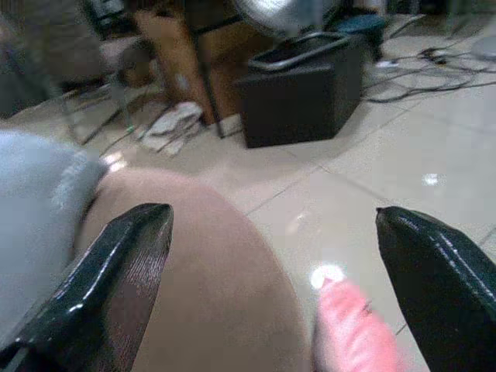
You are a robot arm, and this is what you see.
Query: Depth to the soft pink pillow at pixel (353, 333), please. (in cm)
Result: approx. 37.1 centimeters
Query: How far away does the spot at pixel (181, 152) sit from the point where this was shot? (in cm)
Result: approx. 134.7 centimeters
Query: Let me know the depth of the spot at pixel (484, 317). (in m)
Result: approx. 0.062 meters
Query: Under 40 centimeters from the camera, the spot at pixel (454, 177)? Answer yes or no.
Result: no
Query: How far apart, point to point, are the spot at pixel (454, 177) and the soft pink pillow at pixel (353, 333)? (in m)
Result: approx. 0.787 meters
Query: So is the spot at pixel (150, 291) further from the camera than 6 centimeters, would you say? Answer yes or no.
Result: yes
